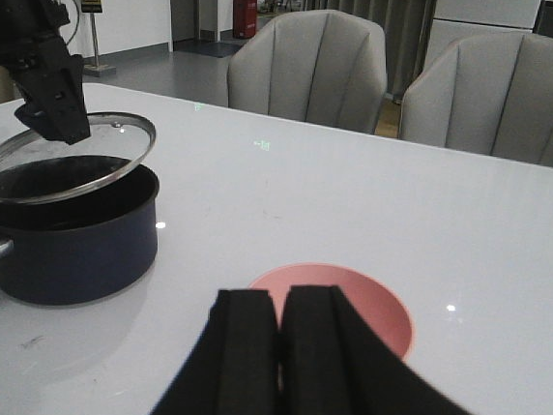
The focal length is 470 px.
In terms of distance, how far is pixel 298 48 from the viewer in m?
1.425

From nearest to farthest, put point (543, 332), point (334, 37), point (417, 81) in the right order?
point (543, 332), point (417, 81), point (334, 37)

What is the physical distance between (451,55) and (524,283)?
2.834 ft

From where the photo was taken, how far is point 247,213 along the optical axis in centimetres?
62.4

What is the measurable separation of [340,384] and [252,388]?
0.016 metres

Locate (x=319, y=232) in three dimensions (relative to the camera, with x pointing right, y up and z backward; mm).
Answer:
(53, -31, -591)

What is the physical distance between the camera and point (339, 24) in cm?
138.8

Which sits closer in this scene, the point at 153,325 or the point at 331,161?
the point at 153,325

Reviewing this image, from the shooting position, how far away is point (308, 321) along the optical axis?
0.099 m

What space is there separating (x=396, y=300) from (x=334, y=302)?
11.80 inches

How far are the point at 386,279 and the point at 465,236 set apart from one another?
155 mm

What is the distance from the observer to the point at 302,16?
1.415 m

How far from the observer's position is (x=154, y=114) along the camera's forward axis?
96.1 centimetres

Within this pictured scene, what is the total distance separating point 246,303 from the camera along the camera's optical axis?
0.338ft

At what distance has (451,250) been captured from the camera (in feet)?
1.891

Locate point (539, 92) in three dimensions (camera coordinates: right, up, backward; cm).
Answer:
(64.0, 28.0, -117.1)

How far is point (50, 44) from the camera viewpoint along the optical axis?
0.372 meters

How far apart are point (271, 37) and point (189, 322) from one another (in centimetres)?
116.2

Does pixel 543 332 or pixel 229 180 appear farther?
pixel 229 180

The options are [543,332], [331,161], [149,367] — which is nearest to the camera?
[149,367]

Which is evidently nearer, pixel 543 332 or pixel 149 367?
pixel 149 367

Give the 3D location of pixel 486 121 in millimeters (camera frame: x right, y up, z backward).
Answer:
(543, 223, -1242)

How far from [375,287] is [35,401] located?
276 millimetres
